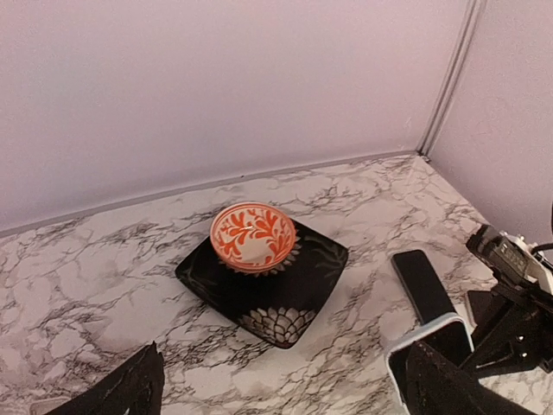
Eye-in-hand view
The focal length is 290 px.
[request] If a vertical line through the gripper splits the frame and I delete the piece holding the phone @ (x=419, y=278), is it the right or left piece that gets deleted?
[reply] right
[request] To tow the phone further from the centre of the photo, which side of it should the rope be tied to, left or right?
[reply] right
